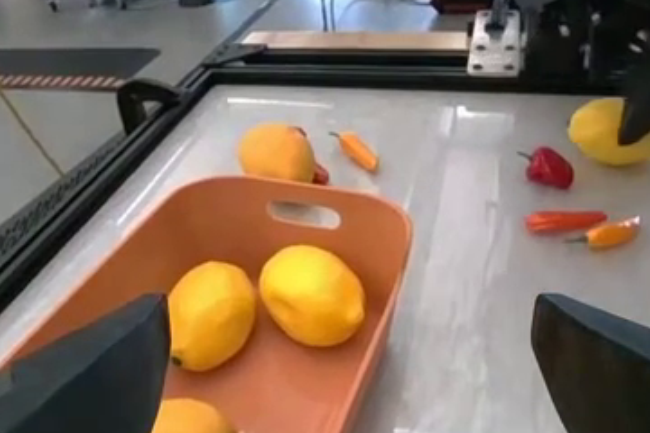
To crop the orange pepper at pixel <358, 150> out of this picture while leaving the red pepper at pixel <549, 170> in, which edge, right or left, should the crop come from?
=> Left
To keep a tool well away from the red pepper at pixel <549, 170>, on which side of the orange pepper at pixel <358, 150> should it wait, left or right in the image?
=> Left
